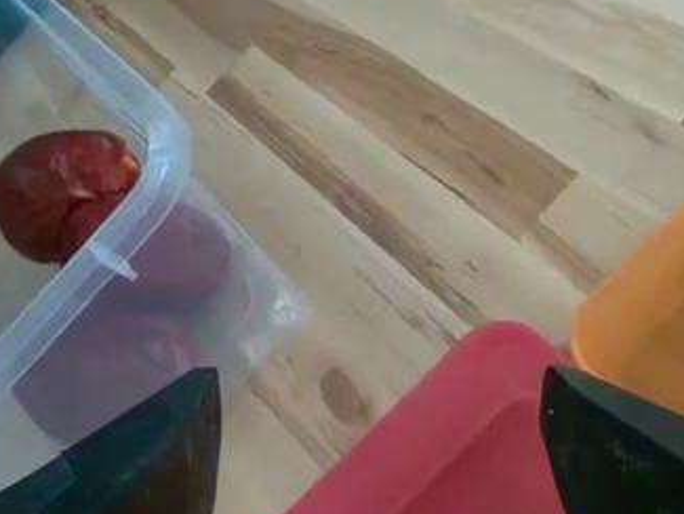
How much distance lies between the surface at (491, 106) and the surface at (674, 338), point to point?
About 14.9 cm

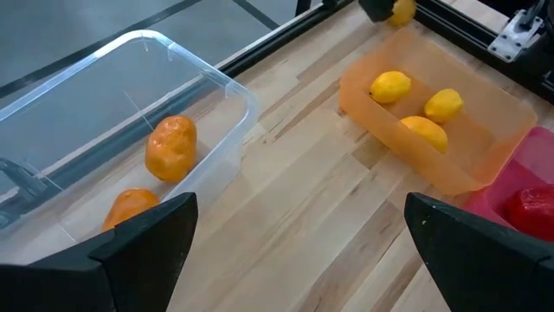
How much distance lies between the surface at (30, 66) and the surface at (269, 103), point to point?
About 179.4 cm

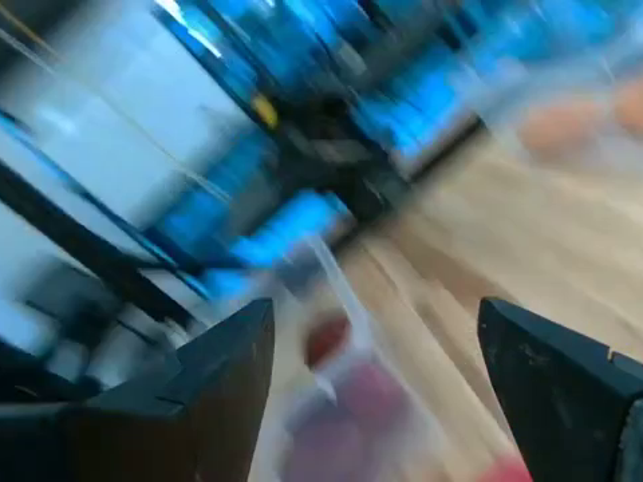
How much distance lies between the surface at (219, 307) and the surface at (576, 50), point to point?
About 57.2 cm

